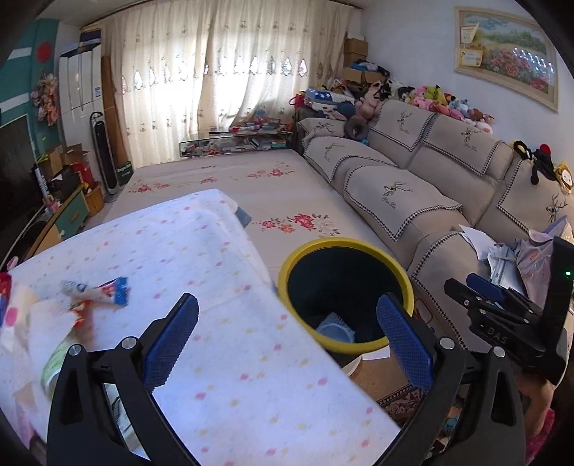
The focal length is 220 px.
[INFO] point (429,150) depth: 127.9 centimeters
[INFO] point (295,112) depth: 228.4 centimeters
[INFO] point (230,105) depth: 226.0 centimeters
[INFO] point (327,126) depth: 187.3 centimeters
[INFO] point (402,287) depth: 34.5 centimeters
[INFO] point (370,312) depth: 43.5 centimeters
